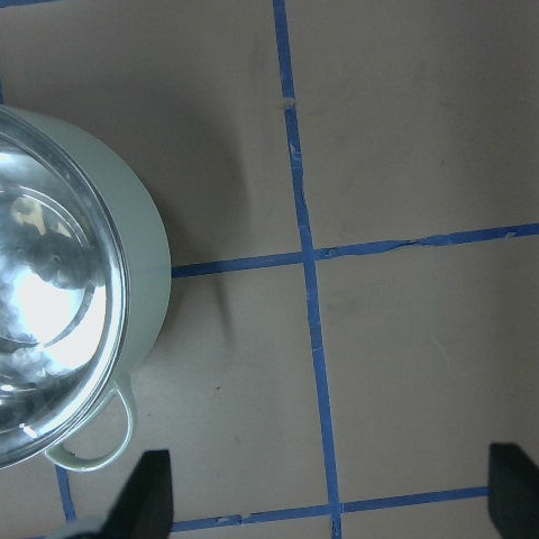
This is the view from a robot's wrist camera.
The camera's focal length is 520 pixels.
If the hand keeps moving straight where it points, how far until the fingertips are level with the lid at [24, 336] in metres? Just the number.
0.249
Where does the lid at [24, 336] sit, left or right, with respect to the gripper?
left
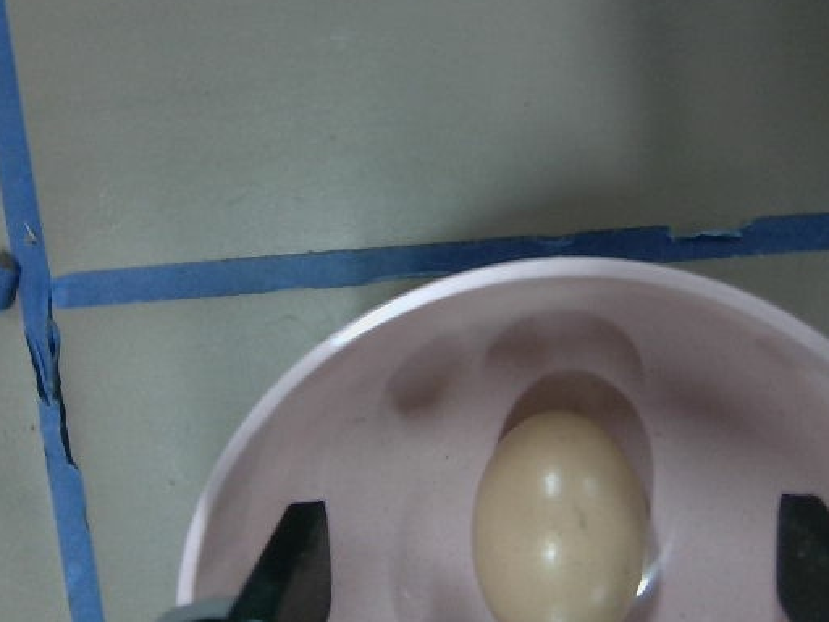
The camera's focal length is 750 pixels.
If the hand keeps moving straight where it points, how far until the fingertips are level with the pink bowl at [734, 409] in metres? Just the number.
0.022
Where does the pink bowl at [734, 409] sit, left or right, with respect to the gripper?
right
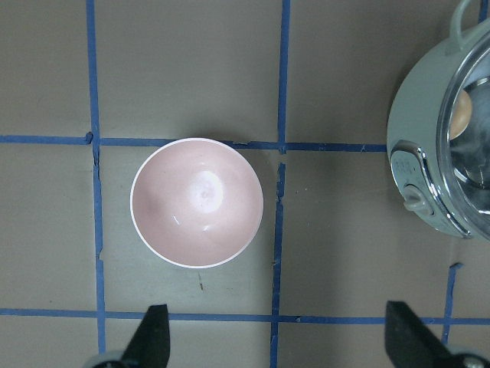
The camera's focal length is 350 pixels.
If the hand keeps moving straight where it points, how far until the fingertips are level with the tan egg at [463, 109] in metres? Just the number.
0.232
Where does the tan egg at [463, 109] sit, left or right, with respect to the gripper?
right
